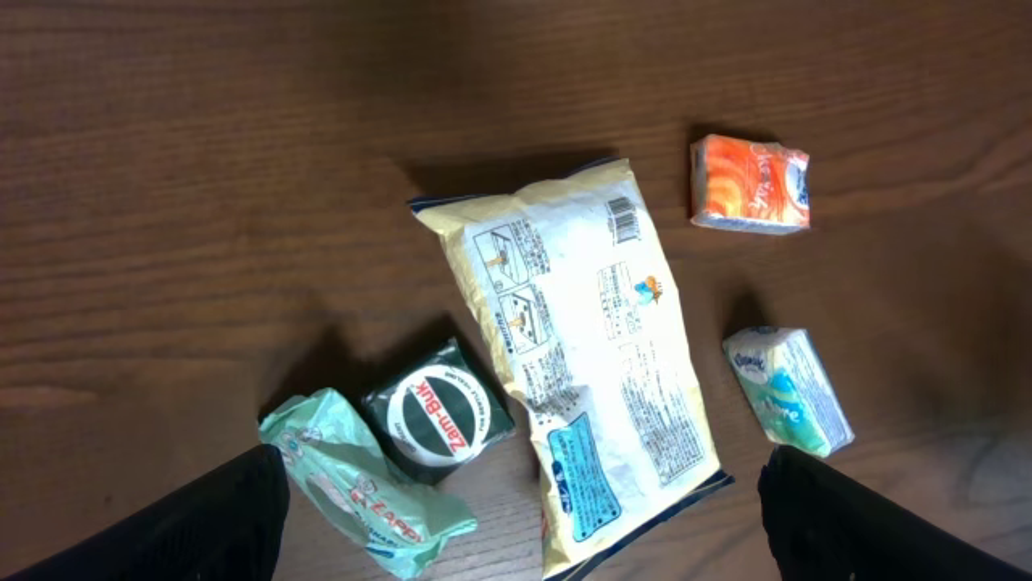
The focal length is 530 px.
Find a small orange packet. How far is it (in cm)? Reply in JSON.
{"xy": [750, 194], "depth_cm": 31.2}
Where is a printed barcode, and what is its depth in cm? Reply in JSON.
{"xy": [621, 208], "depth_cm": 28.2}
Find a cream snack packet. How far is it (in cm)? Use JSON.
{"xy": [553, 252], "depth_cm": 26.4}
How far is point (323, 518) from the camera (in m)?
0.298
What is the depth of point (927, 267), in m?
0.375
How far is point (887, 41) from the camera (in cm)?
37.2
